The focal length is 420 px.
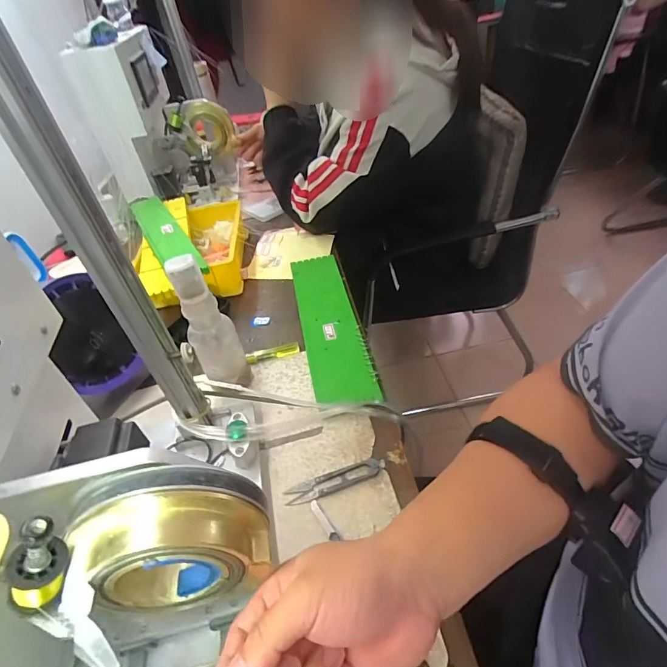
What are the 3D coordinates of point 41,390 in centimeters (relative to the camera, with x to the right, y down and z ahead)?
(-29.0, 5.6, 41.2)

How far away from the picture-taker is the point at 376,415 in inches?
19.06

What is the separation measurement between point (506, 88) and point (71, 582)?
102.3 cm

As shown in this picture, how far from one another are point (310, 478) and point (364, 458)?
62 mm

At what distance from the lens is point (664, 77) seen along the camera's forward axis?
1.376 metres

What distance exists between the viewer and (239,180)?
102.1cm

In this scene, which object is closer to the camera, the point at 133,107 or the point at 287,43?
the point at 287,43

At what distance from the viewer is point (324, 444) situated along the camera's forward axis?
477 millimetres

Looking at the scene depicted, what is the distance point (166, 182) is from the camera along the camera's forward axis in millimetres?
884

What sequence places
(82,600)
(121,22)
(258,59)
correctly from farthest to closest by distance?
(121,22) → (258,59) → (82,600)

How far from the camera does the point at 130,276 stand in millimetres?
352

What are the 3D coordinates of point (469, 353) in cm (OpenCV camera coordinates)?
(45.9, 6.6, 139.6)

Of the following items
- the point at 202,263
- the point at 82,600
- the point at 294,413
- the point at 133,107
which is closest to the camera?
the point at 82,600

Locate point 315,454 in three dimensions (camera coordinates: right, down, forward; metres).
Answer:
(-0.020, 0.137, 0.468)

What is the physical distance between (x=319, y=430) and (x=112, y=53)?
718mm

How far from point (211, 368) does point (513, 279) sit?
2.763 feet

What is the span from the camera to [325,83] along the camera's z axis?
69.4 cm

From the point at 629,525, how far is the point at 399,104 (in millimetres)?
607

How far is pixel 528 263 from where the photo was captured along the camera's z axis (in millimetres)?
1077

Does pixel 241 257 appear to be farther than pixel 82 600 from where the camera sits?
Yes

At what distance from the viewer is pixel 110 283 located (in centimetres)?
33.2

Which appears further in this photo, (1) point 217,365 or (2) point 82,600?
(1) point 217,365

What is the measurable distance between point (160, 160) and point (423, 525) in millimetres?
986
